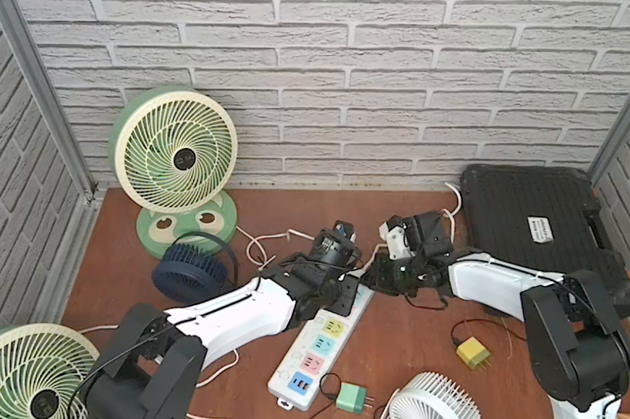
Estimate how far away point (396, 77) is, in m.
1.045
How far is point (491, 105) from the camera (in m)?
1.095
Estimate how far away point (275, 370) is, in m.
0.911
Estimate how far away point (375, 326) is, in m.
1.013
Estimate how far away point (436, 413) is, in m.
0.759
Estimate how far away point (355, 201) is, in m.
1.220
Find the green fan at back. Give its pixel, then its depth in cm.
(174, 147), 93.0 cm
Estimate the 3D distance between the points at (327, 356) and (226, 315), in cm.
39.5
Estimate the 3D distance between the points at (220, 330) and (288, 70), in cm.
64.3
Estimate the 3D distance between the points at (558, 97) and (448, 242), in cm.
47.6
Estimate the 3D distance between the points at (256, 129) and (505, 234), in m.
0.567
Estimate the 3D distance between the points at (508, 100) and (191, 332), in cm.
86.4
